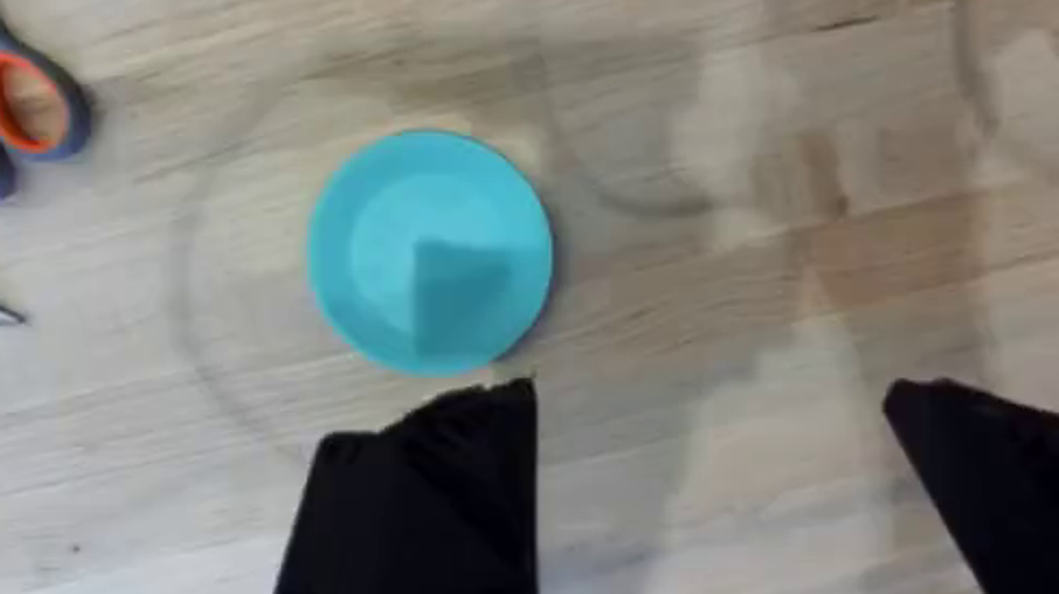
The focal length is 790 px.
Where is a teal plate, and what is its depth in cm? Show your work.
Pixel: (433, 247)
Opposite edges: (343, 166), (517, 340)
Span in the image = √((517 - 343)² + (340 - 166)²) = 246 px
Physical span ≈ 11.5 cm
Distance = focal length · physical span / span in the image = 790 · 11.5 / 246 = 36.9 cm
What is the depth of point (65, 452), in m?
0.39
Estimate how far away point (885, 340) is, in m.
0.41
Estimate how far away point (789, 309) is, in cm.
39.9
